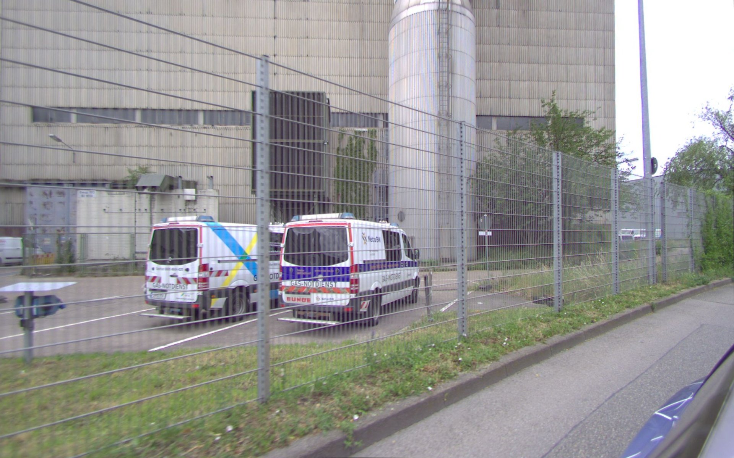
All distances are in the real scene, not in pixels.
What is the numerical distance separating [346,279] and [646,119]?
27.8 ft

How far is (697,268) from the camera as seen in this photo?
1079cm

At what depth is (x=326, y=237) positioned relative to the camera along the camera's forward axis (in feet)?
10.2

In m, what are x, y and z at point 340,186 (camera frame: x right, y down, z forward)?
(-1.82, -3.10, 31.71)

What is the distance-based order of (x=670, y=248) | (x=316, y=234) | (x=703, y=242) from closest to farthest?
1. (x=316, y=234)
2. (x=670, y=248)
3. (x=703, y=242)

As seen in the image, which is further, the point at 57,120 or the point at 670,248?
the point at 57,120

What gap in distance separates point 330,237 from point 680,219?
11263 mm

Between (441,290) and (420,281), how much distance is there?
2464mm

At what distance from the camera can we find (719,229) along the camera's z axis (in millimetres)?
12148

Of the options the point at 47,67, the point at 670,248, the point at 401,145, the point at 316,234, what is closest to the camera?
the point at 47,67

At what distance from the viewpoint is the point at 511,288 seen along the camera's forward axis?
14.4m

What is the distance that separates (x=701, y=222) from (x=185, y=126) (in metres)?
14.3

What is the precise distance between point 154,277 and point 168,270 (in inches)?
18.9

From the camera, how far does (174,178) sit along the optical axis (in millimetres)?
26967

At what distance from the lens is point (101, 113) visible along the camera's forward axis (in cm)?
213

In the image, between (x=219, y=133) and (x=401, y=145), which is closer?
(x=219, y=133)

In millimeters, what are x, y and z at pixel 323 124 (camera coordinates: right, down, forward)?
(-316, -796, 3142)

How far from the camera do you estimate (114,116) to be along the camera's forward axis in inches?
86.0

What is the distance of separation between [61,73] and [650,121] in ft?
38.1

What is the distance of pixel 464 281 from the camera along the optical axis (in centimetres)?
1711

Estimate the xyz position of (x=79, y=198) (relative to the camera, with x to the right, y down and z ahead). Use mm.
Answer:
(-19633, -1777, 26345)

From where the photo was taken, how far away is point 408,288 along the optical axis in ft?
36.5

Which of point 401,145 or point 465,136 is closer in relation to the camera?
point 401,145
